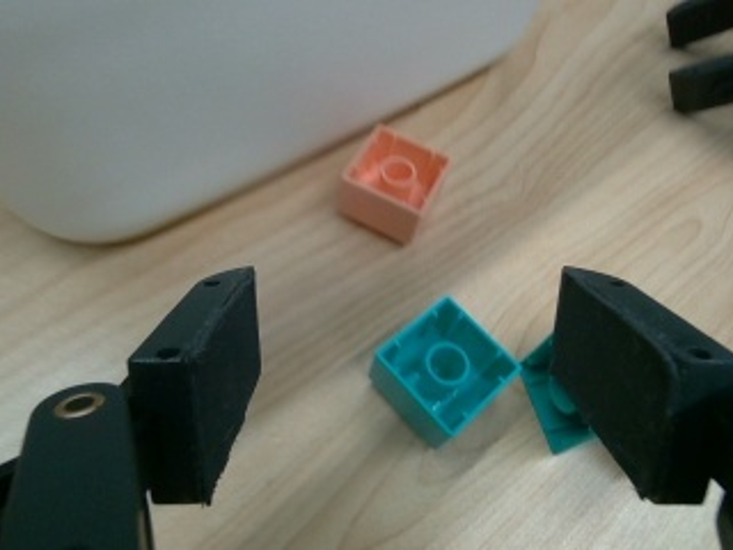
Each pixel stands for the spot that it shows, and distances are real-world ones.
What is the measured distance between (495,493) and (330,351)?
6.7cm

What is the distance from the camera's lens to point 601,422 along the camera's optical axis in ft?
0.28

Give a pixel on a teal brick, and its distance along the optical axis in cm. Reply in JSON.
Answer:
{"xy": [443, 370], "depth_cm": 15.4}

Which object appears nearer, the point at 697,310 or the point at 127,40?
the point at 127,40

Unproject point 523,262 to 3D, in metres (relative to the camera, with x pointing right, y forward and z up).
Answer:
(0.061, 0.196, 0.005)

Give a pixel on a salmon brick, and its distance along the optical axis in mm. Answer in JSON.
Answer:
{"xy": [395, 179], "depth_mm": 188}

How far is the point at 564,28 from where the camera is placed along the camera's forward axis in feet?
0.93

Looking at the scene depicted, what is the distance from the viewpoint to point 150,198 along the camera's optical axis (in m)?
0.16

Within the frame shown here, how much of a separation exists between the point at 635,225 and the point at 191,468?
20.5 cm

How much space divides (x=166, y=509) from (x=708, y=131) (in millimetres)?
292

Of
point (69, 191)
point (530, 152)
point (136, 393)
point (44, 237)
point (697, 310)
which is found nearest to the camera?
point (136, 393)

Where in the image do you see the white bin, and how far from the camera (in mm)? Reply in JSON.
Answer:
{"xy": [159, 104], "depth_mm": 131}

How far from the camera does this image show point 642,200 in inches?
8.73

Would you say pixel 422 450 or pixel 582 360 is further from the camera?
pixel 422 450

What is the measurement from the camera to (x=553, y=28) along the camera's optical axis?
0.923 ft

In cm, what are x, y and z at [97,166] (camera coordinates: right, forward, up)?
(-7.4, 13.4, 3.0)

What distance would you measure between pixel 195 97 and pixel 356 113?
0.07 meters

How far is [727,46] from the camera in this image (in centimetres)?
29.5

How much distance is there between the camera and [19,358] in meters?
0.15

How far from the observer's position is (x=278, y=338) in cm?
16.6
